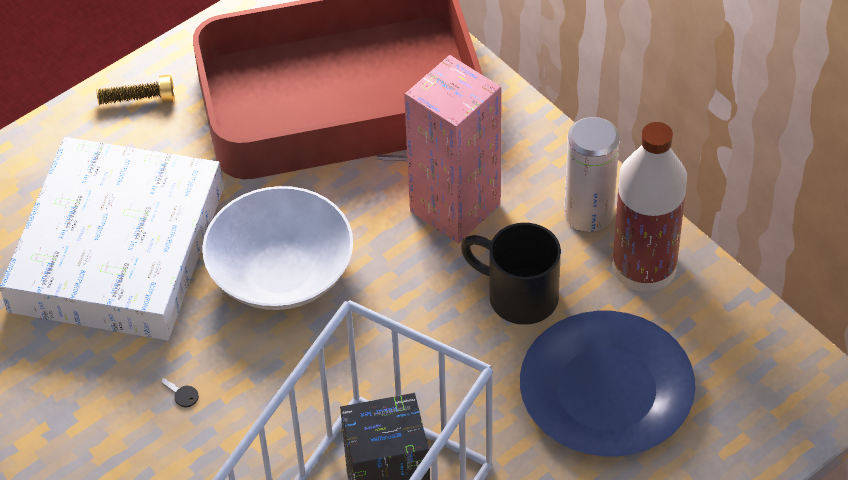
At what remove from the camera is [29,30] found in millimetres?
3609

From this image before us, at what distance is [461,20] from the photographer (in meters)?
2.353

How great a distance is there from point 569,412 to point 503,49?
0.807m

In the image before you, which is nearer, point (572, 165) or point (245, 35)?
point (572, 165)

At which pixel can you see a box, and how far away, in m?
(113,238), 2.195 m

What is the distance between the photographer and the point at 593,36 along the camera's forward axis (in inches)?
101.47

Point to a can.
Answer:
(591, 174)

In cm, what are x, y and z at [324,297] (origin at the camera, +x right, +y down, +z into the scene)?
(-10.4, 6.0, 219.9)

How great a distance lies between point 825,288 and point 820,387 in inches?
14.30

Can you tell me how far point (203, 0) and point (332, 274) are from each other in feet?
5.060

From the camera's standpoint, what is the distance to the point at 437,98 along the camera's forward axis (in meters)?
2.111

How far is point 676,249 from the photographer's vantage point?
2.162 m

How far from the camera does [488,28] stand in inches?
109.73

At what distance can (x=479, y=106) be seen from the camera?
82.82 inches

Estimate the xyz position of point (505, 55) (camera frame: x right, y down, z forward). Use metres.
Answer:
(0.108, -0.245, 2.790)

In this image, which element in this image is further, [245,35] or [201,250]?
[245,35]

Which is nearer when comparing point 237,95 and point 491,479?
point 491,479

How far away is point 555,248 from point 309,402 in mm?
295

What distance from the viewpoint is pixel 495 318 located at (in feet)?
7.144
